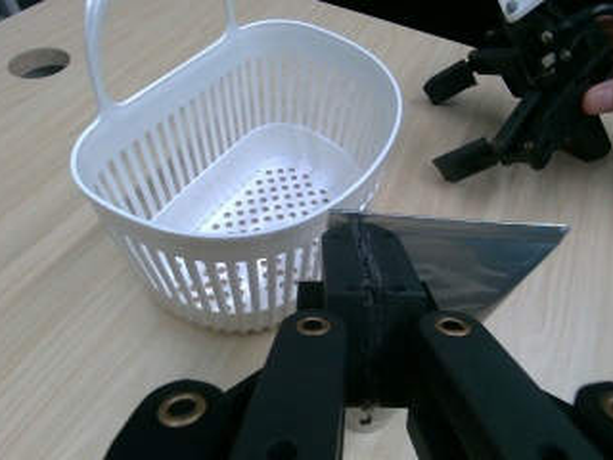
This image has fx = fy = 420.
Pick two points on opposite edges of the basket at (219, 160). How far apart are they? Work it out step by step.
Real size ~ 12.5 cm
Edges: (74, 150), (379, 181)
Size in pixels = sqrt((379 - 74)**2 + (181 - 150)**2) = 307 px
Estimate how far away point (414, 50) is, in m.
0.427
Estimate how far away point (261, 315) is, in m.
0.211
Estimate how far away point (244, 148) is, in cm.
28.2
